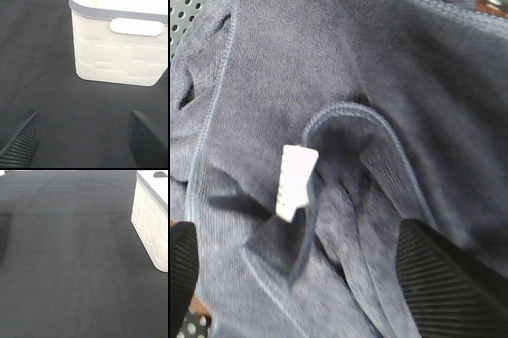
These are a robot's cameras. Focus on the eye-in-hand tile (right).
Lining up the fingers on the towel @ (283, 92) means moving them 6 millimeters to the left and 34 millimeters up.
Along the gripper's pointing direction, the towel @ (283, 92) lies ahead of the fingertips by 98 millimeters.
Aiming the tool tip at the small white tag @ (295, 179) without moving forward requires 0 millimeters to the left and 17 millimeters up.
Along where the gripper points, the separation between its tips and the small white tag @ (295, 179) is 18 millimeters.
